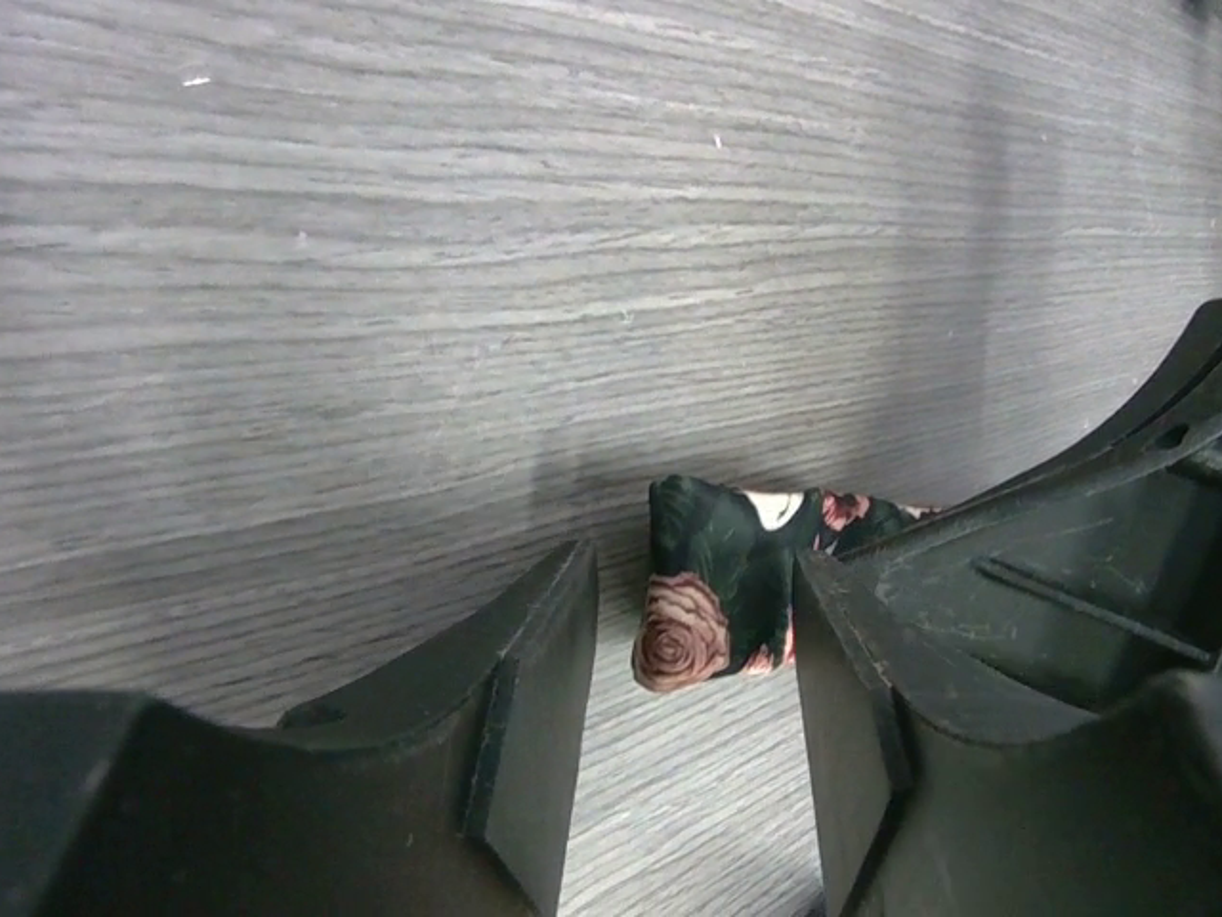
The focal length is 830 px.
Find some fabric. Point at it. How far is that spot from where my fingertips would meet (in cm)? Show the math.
Where the fingertips would meet: at (686, 562), depth ≈ 14.9 cm
Fabric: at (730, 533), depth ≈ 16.0 cm
Ahead = object depth - fingertip depth = 16.0 - 14.9 = 1.1 cm
Right of the fingertips ≈ 0.8 cm
Down from the fingertips ≈ -0.4 cm
Total distance = √(ahead² + right² + down²) = √(1.1² + 0.8² + (-0.4)²) = 1.4 cm
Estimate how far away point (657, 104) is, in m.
0.155
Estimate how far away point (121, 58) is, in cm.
10.0
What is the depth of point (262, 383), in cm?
11.5
